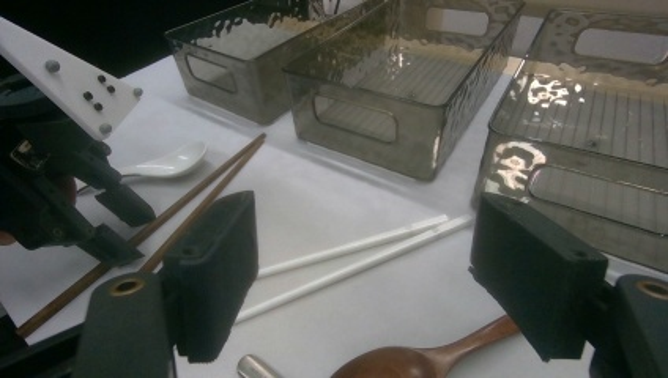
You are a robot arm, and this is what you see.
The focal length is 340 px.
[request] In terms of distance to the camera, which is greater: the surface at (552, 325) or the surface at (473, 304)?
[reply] Probably the surface at (473, 304).
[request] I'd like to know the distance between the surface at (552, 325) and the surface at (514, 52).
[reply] I'd say 47.5 centimetres.
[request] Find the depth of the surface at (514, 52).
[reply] Looks like 45.0 centimetres.
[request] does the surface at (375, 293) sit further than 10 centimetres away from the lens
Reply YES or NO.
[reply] YES
